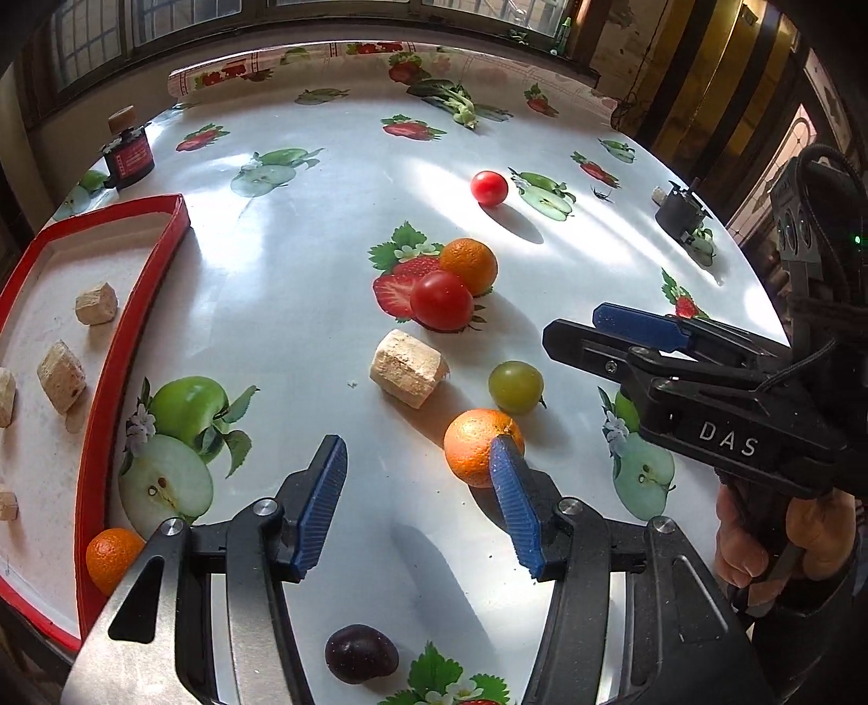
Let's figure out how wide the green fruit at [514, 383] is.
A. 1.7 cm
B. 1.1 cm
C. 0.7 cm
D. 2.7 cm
D
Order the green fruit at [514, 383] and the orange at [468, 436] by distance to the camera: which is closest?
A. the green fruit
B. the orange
B
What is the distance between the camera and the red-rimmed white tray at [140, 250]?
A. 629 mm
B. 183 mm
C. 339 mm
B
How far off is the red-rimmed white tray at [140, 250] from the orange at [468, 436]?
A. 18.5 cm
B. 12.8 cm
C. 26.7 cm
C
